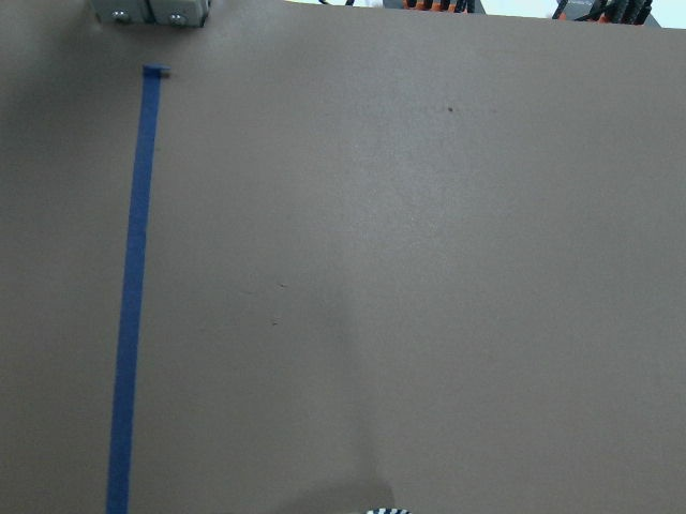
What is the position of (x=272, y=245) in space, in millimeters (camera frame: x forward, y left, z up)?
(279, 40, 5)

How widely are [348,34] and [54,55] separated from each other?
18.2cm

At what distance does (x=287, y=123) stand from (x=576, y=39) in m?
0.219

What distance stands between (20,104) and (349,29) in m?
0.205

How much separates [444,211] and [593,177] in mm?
106

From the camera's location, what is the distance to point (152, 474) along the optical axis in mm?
238

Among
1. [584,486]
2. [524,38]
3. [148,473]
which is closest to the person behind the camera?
[148,473]

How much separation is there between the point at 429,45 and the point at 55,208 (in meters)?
0.252

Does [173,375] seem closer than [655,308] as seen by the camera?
Yes

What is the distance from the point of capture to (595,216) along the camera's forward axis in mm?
312

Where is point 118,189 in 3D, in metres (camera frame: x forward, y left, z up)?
(0.277, 0.126, 0.037)

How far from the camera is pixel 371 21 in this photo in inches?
13.13

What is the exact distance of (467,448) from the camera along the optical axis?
260 millimetres

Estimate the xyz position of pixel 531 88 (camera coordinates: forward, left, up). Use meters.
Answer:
(0.335, -0.126, 0.113)

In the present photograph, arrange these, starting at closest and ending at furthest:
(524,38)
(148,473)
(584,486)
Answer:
(148,473), (584,486), (524,38)

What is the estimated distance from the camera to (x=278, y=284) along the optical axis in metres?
0.273

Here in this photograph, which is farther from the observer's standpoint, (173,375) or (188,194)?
(188,194)

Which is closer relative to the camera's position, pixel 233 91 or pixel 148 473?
pixel 148 473

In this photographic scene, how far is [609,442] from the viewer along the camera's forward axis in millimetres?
271

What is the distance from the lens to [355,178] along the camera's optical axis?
0.298 metres

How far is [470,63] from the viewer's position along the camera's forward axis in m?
0.334

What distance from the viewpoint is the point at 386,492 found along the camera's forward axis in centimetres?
24.9

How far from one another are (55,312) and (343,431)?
6.30 inches
